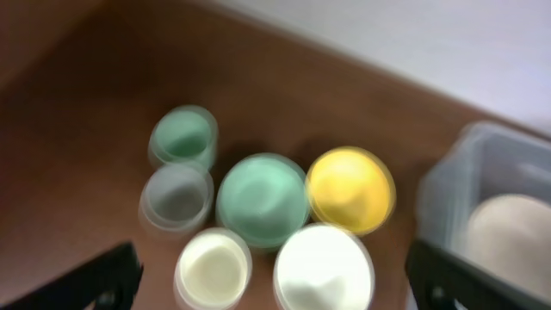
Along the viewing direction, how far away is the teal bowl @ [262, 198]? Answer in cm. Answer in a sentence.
In this image, the depth of the teal bowl @ [262, 198] is roughly 41.8 cm.
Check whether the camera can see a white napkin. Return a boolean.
False
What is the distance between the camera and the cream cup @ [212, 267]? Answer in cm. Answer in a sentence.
The range from the camera to the cream cup @ [212, 267] is 37.3 cm.
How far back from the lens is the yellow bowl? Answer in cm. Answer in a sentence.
The estimated depth of the yellow bowl from the camera is 43.6 cm.
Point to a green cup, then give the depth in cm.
[183, 136], 39.2 cm
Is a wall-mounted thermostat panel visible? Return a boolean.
False
